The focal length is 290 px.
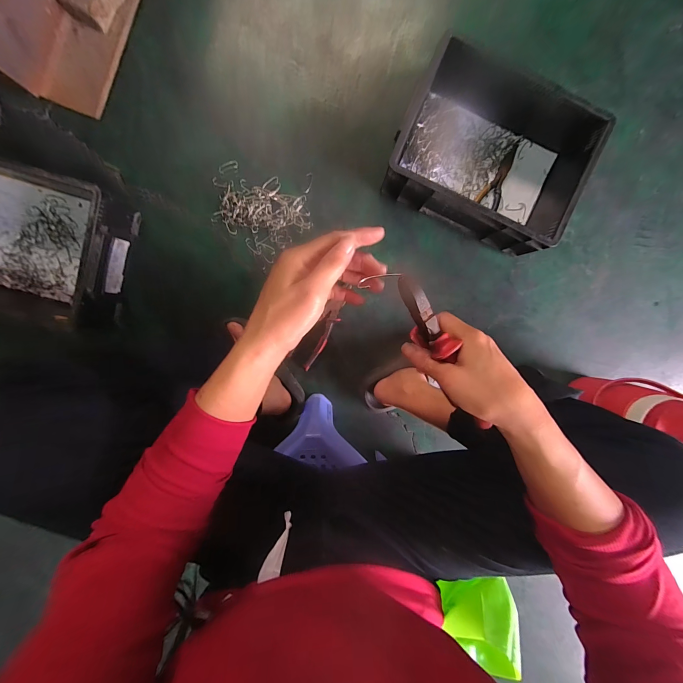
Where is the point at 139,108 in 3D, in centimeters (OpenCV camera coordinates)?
(-40.6, -46.8, 58.7)

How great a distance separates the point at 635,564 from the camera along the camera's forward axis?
21.7cm

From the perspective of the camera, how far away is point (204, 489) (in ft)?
0.837

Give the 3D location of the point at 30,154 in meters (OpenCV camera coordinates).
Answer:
(-0.616, -0.370, 0.579)

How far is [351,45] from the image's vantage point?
1.935ft

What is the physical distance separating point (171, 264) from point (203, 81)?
1.232ft

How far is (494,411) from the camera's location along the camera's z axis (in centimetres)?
22.8

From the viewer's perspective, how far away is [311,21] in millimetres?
570

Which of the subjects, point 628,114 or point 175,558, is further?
point 628,114

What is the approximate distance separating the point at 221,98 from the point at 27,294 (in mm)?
557

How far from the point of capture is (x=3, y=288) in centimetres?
57.8

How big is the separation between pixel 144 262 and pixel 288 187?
330mm

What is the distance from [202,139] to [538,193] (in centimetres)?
71.0

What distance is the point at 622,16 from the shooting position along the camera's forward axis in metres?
0.585

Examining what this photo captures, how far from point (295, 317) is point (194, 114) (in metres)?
0.649

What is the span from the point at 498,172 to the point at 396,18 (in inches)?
14.53

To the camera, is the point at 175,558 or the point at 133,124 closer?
the point at 175,558

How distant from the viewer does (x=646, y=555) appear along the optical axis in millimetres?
217

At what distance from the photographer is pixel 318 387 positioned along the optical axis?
64.7 centimetres

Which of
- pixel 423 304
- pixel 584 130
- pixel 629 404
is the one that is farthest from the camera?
pixel 584 130

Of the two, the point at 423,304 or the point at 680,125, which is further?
the point at 680,125

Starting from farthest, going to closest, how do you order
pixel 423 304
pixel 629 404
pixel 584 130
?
pixel 584 130 > pixel 629 404 > pixel 423 304

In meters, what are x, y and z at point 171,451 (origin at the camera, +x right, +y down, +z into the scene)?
(-0.138, 0.090, 0.238)
